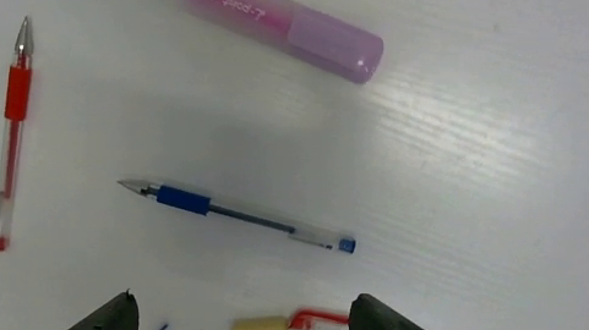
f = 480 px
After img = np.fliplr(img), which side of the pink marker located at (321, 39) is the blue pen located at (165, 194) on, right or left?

right

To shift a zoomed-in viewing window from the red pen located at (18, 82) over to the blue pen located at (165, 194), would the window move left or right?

right

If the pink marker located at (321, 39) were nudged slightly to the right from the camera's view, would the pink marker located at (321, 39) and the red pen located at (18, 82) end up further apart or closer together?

further apart

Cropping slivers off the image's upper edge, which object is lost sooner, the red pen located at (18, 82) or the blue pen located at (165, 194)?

the red pen

